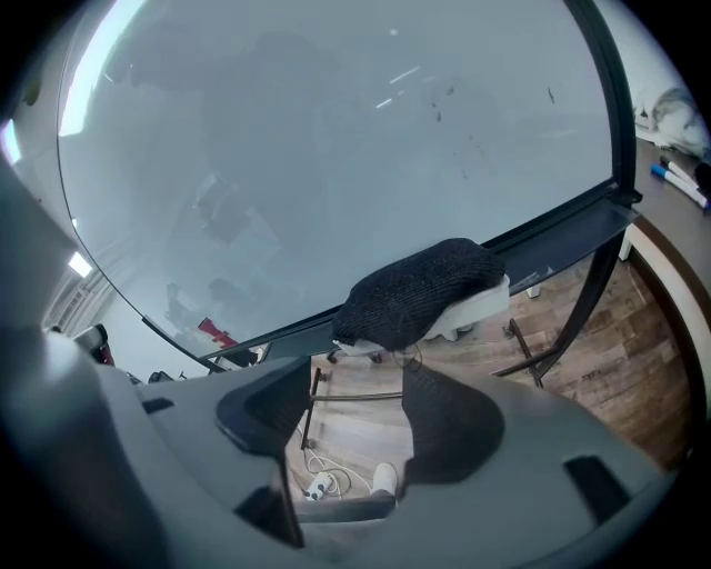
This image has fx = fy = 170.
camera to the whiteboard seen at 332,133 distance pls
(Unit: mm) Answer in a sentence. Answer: The camera sees the whiteboard seen at 332,133 at a depth of 77mm.
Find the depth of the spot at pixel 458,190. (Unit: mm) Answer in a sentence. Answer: The distance from the camera to the spot at pixel 458,190 comes out to 90mm.
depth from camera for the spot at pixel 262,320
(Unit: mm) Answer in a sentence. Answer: The estimated depth of the spot at pixel 262,320 from the camera is 210mm.
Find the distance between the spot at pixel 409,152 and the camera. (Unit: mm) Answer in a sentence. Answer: From where the picture was taken, the spot at pixel 409,152 is about 80mm away.
